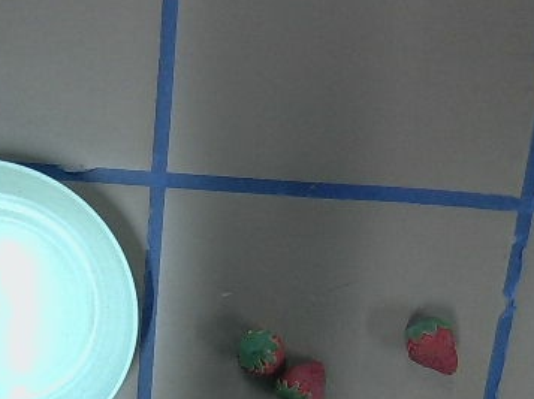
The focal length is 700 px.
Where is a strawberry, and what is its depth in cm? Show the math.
Location: (430, 339)
Opposite edges: (431, 317), (431, 368)
Size in the image = 368 - 317 = 51 px
Real size ≈ 3.2 cm
Depth = focal length * real size / size in the image = 700 * 3.2 / 51 = 43.9 cm
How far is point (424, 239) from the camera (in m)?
0.455
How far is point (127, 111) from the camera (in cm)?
44.0
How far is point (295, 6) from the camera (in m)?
0.424
